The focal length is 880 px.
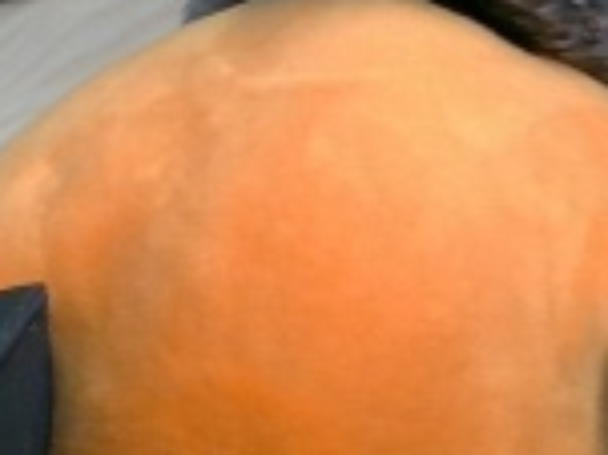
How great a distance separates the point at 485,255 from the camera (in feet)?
0.29

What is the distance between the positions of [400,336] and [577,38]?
68 mm

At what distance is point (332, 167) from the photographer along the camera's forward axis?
0.09 meters

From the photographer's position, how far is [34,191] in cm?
10.1

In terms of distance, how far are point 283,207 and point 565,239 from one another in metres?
0.03

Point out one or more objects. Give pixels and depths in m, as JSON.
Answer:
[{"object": "plush", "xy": [320, 368], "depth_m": 0.085}]

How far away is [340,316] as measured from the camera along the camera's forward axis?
0.09 m

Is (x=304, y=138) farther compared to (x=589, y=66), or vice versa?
(x=589, y=66)

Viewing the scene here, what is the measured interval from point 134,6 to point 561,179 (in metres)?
0.24

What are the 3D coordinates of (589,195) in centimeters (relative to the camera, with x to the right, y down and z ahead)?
(3.2, -0.3, 9.9)

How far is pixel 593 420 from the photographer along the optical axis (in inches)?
3.68

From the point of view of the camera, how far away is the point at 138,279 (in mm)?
90

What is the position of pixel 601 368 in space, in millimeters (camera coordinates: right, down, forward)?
(32, 15, 96)

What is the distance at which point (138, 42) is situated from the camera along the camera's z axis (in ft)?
0.96

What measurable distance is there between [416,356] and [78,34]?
24.0 cm

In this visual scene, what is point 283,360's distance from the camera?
86mm

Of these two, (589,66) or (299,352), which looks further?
(589,66)

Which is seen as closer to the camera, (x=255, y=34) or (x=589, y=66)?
(x=255, y=34)
